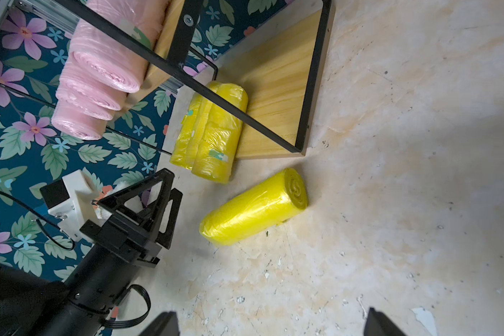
With two side-by-side cameras at this spot, which would have the bigger pixel offset between views: the pink roll located at (72, 122) or the shelved yellow roll located at (178, 160)?
a. the shelved yellow roll b. the pink roll
=> b
If this photo were printed and then turned round through a half circle, which side would the pink roll located at (72, 122) be on, left or right?
a. right b. left
=> a
Would it be accurate to say the shelved yellow roll located at (178, 160) is farther from the camera than the pink roll located at (72, 122)?
a. yes b. no
=> a
Is the pink roll located at (72, 122) lost if only the left half of the frame is kept?
a. yes b. no
=> b
From the camera's point of view, which way should the gripper move to reach the shelved yellow roll located at (178, 160), left or right?
a. left b. right
=> a
